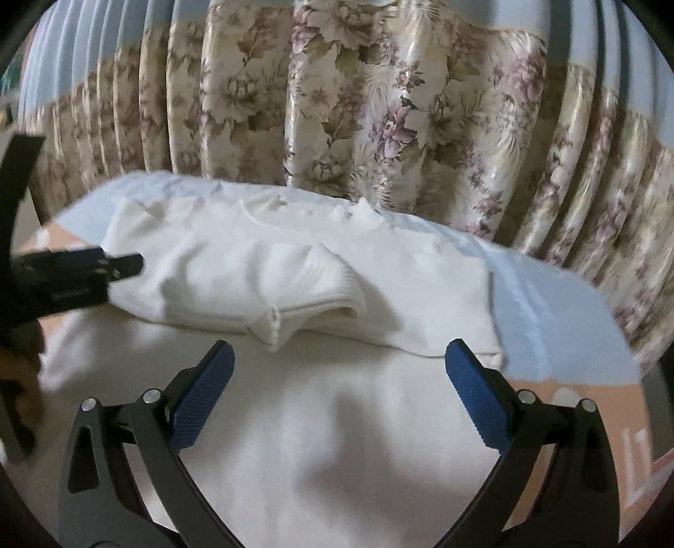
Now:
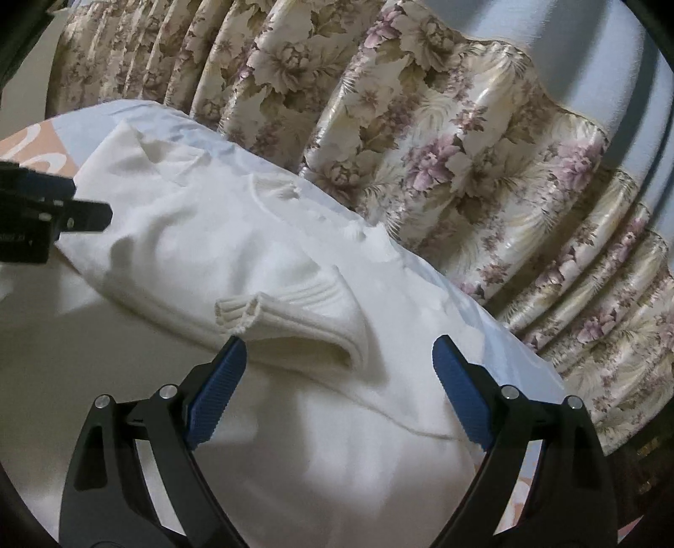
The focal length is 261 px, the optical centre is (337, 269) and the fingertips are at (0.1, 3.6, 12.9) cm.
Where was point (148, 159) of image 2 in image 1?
[155, 218]
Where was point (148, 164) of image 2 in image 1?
[157, 222]
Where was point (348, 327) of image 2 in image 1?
[349, 292]
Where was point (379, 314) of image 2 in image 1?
[377, 272]
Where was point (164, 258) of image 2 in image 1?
[194, 284]
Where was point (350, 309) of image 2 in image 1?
[348, 276]
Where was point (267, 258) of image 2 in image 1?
[272, 258]
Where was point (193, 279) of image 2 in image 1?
[220, 290]
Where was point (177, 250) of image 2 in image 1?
[202, 274]
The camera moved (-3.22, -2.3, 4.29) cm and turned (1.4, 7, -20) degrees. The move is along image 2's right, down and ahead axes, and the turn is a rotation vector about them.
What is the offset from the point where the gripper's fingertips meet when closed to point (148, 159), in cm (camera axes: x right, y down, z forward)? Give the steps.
Match in image 1: (155, 218)
Lens distortion: too large to triangulate
Estimated depth ≈ 19.4 cm
Right of the camera ≈ -19.1 cm
Down from the camera ≈ -11.0 cm
Offset = (right, down, depth) - fingertips = (-19.1, -11.0, 19.4) - (0.1, 3.6, 12.9) = (-19.2, -14.6, 6.5) cm
Between the fingers? no
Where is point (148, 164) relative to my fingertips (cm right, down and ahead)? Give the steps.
Match in image 1: (157, 222)
Lens distortion: too large to triangulate
Estimated depth ≈ 19.5 cm
Right of the camera ≈ -19.1 cm
Down from the camera ≈ -10.5 cm
Offset = (right, down, depth) - fingertips = (-19.1, -10.5, 19.5) - (0.1, 3.6, 12.9) = (-19.2, -14.1, 6.6) cm
Between the fingers? no
